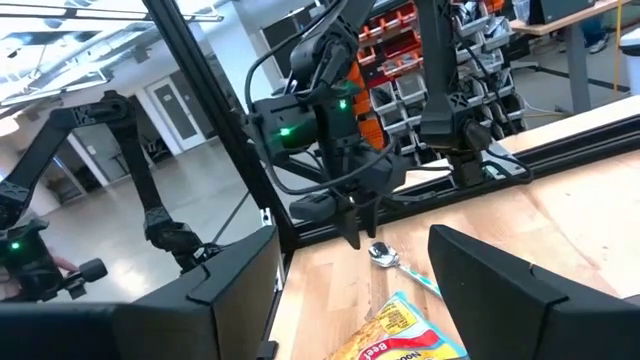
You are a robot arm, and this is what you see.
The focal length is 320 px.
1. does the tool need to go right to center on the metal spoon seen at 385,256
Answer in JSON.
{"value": true}
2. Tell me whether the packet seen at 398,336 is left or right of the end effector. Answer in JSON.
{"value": "right"}
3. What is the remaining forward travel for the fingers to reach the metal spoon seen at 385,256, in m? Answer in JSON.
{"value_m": 0.341}
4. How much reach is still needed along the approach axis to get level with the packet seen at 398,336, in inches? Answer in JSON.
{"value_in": 6.6}
